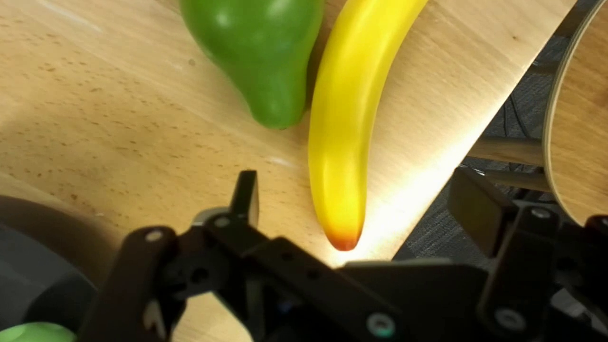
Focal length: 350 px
**How much distance separates the camera from the spot at (x=108, y=328)? Answer in inches.**
From the viewpoint of this photo, the spot at (x=108, y=328) is 2.8 inches away.

**The spot at (x=461, y=318): more than 2 inches from the lens or not? Write 1 for yes and 0 for no.**
1

**The yellow banana near (x=349, y=123) or the black bowl near (x=28, y=263): which one is farther away from the camera?**
Depth comparison of the yellow banana near (x=349, y=123) and the black bowl near (x=28, y=263): the farther is the black bowl.

